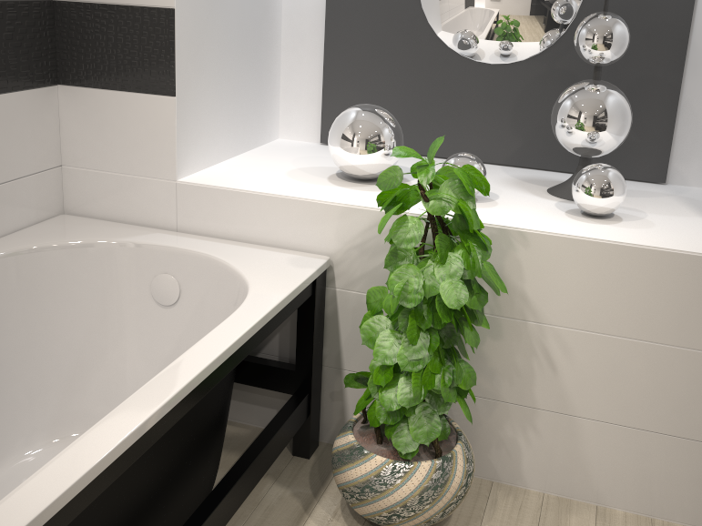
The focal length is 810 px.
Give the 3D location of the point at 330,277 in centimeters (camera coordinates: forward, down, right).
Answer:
(259, 4, -7)

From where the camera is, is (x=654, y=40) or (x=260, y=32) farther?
(x=260, y=32)

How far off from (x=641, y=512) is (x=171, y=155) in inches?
72.7

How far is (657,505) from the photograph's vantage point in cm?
247

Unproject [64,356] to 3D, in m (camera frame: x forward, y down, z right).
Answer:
(2.63, 0.30, -0.92)

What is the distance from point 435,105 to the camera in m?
3.14

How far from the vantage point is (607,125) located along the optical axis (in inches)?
100

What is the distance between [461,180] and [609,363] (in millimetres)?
747

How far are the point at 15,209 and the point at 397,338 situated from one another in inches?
52.5

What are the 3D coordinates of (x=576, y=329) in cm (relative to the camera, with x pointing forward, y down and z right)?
(239, 20, 66)

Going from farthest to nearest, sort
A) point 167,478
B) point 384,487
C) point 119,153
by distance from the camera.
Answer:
point 119,153 → point 384,487 → point 167,478

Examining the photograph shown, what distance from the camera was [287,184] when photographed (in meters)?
2.69

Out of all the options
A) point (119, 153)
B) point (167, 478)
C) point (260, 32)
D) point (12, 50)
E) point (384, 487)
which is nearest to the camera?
point (167, 478)

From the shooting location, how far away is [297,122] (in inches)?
133

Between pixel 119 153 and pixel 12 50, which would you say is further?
pixel 119 153

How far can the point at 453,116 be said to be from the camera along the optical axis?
3127 millimetres

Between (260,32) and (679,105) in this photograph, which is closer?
(679,105)

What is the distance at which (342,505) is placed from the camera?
2.48 m

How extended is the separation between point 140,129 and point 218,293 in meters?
0.62

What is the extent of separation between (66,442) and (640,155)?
7.32ft

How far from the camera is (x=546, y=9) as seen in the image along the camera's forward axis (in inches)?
113

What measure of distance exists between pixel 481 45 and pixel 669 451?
1553mm

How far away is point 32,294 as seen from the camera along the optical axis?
2.53 m
